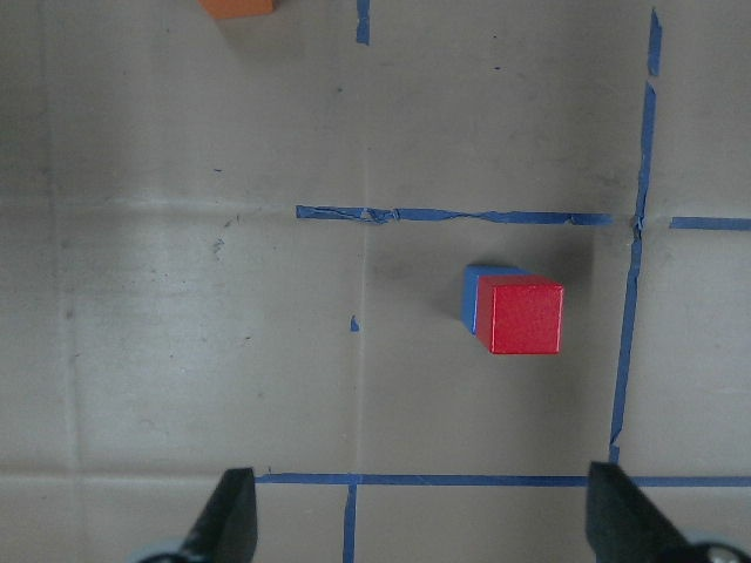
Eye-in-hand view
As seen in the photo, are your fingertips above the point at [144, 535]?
yes

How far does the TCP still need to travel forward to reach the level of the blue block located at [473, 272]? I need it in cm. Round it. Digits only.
28

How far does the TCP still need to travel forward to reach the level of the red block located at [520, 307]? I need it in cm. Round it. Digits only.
21

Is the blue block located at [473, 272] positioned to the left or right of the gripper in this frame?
right

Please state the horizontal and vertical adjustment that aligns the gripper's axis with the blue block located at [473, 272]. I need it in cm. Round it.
right 6 / up 3

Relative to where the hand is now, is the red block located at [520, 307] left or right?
right

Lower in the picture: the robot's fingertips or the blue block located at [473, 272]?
the robot's fingertips

